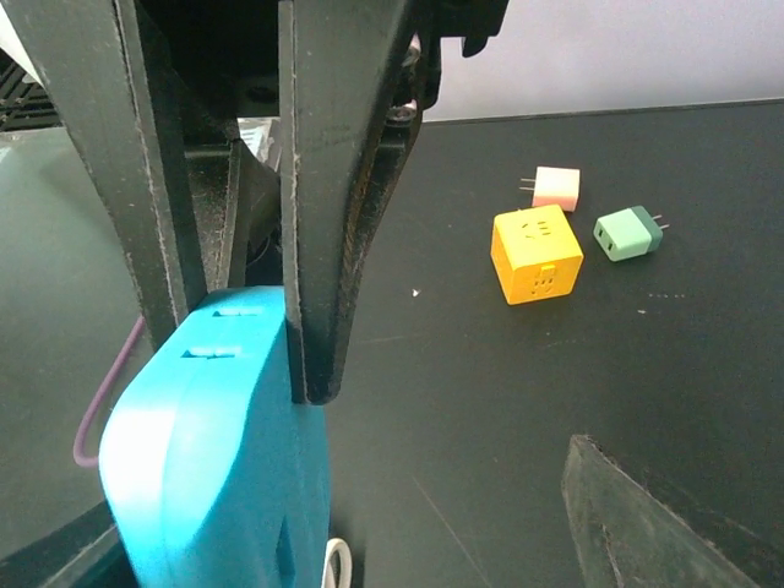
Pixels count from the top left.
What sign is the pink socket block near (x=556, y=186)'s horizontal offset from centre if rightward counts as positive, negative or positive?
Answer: positive
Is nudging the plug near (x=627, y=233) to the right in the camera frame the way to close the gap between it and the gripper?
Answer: no
